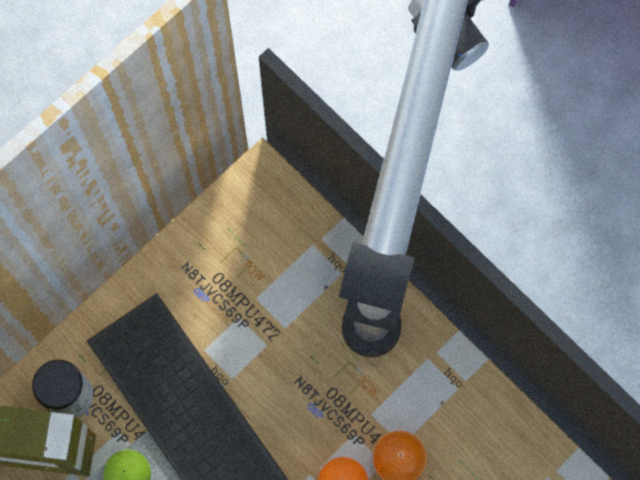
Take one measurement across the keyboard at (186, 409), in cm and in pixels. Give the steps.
Real size ≈ 12.8 cm
Edge pixels: (151, 435), (221, 385)
Size in the image = √((221 - 151)² + (435 - 385)²) = 86 px
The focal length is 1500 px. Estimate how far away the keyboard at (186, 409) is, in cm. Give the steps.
Distance from the camera = focal length · real size / size in the image = 1500 · 12.8 / 86 = 223.3 cm
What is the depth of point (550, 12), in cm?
328.2
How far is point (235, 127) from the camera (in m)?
2.449
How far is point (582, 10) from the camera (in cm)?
328.4
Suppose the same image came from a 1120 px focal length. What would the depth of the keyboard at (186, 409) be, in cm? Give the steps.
Distance from the camera = focal length · real size / size in the image = 1120 · 12.8 / 86 = 166.7 cm
